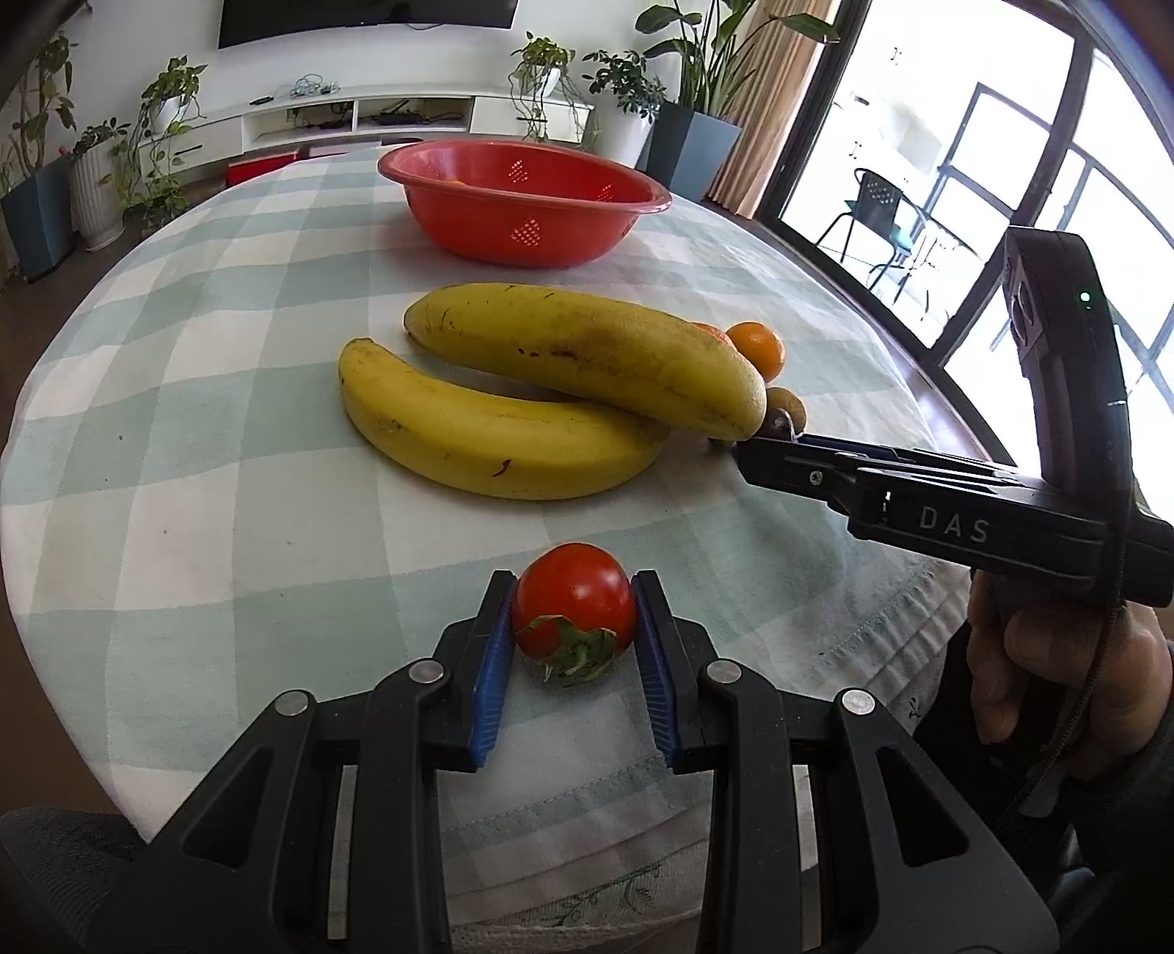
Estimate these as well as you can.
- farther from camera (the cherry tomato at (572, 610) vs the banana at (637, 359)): The banana
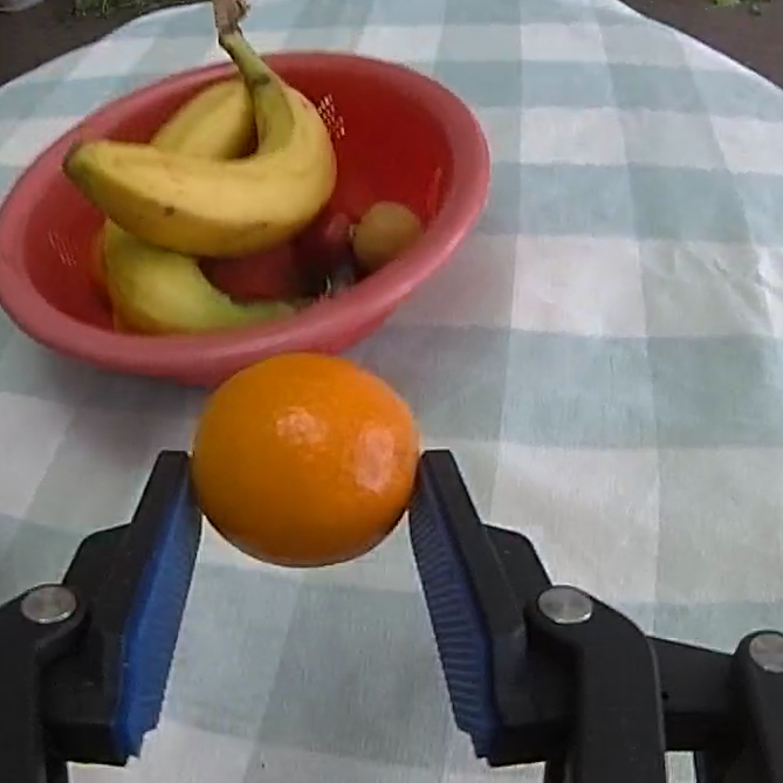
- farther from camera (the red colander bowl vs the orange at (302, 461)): The red colander bowl
